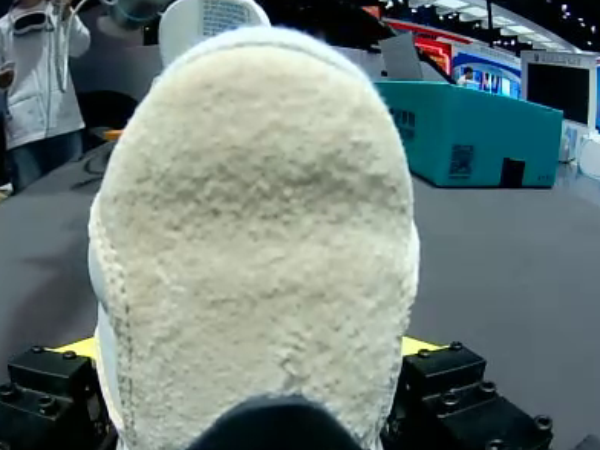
How much distance separates the camera from the point at (49, 323) in cm? No need to be exact. about 14 cm
Distance of the point at (420, 22) relative to the point at (424, 211) in cm? No need to be exact. about 612 cm
Judging from the image, how far is the point at (49, 323) from the point at (342, 355) in cm? No need to be exact. about 17 cm
Camera distance of the point at (424, 211) in cm? No need to be exact. about 33 cm
I'd like the distance from the camera to the point at (92, 65). Give it in cm. No need to be exact. about 198 cm
The point at (420, 22): how much farther than the point at (501, 118) in cm? No need to be exact. about 439 cm
Would the point at (342, 355) be more than 10 cm from the camera in this shot? no
depth of the point at (433, 46)
Give it in cm. No need to be exact. about 496 cm
